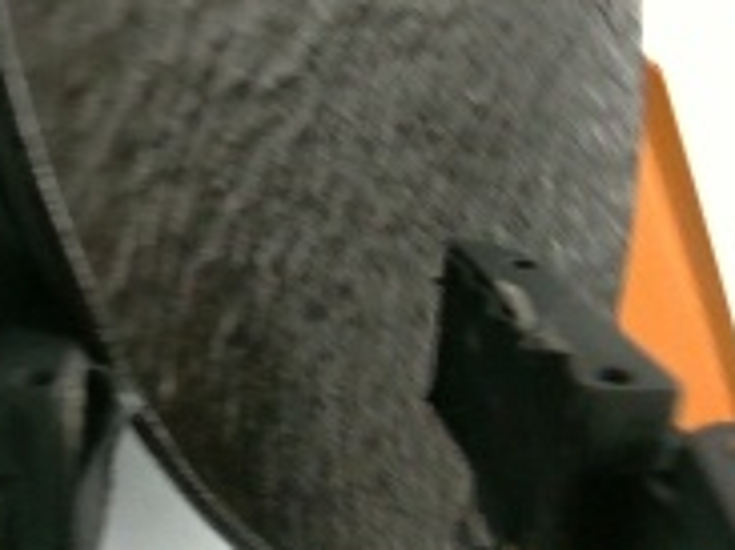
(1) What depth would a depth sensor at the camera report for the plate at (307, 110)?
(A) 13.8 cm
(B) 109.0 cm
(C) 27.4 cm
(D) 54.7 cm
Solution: A
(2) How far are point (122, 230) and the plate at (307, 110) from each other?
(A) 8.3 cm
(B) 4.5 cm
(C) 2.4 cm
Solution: B
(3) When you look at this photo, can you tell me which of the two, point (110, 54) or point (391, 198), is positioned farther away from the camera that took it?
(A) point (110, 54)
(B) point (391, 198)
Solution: B
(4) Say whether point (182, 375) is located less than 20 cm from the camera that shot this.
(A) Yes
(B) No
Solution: A
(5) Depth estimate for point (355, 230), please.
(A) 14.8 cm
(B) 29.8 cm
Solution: A
